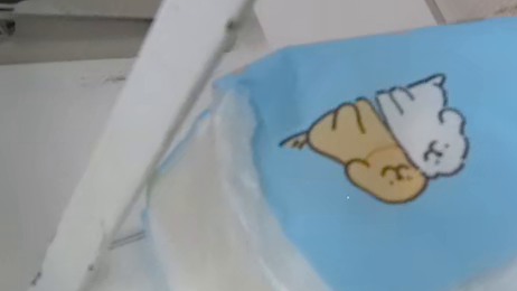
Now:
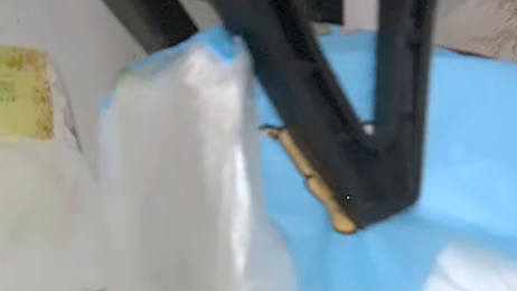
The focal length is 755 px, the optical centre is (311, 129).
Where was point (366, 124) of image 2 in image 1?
moved
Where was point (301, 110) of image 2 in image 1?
moved
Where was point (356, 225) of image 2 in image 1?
moved
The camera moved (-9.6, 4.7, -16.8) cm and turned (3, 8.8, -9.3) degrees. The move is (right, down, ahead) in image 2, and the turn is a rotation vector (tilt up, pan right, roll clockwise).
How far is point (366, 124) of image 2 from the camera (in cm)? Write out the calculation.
In image 1: it moved, so can't triangulate
Depth by eye: about 13.8 cm
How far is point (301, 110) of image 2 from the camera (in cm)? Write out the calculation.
In image 1: it moved, so can't triangulate
Depth by eye: about 12.7 cm
